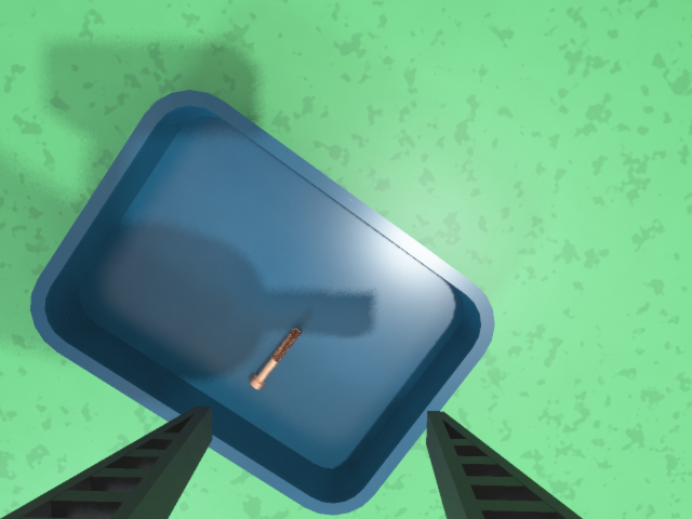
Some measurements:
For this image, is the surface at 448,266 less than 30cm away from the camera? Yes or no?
Yes
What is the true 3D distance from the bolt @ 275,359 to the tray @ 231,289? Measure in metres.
0.041
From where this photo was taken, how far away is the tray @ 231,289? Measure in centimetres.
23.2
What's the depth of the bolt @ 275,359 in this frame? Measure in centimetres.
23.2
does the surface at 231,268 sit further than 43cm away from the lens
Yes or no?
No
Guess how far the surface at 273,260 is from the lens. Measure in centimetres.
23.0
